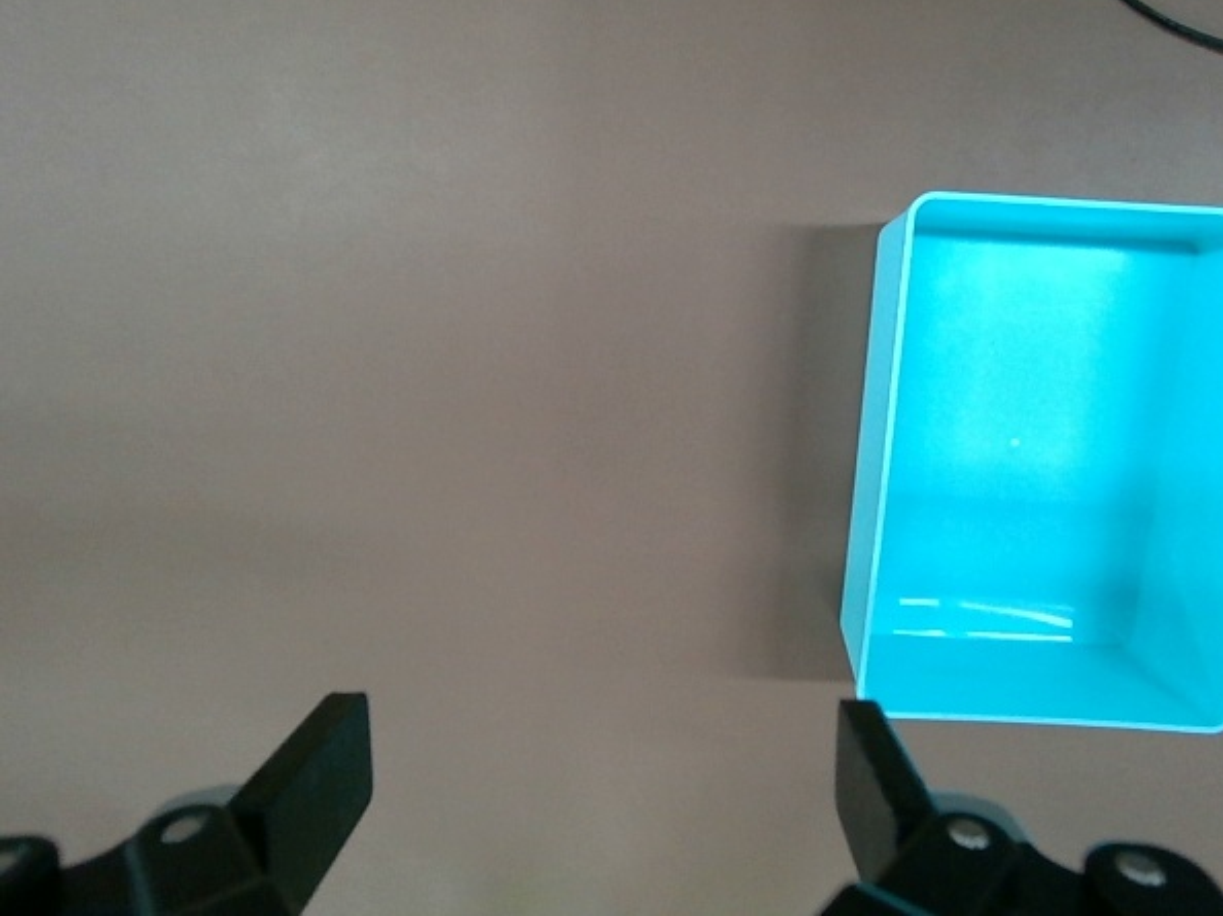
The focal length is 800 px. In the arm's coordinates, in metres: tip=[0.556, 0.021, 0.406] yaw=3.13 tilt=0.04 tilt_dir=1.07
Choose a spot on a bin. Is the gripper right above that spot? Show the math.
Bin: at (874, 464)
Spot straight below the gripper: (654, 420)
Gap right in the image ≈ 0.140 m
Gap up in the image ≈ -0.019 m
Image right, in the arm's axes = (cos(yaw), sin(yaw)) = (cos(3.13), sin(3.13)) = (-1.000, 0.012)
Image up, in the arm's axes = (-sin(yaw), cos(yaw)) = (-0.012, -1.000)
Move = gap right · image right + gap up · image up = 0.140 · (-1.000, 0.012) + (-0.019) · (-0.012, -1.000) = (-0.140, 0.021) m
New position = tip + move = (0.556, 0.021) + (-0.140, 0.021) = (0.416, 0.042) m
Length of the move = √((-0.140)² + 0.021²) = 0.142 m
Lined up (within 0.02 m)? 0.142 ≥ 0.02, so no
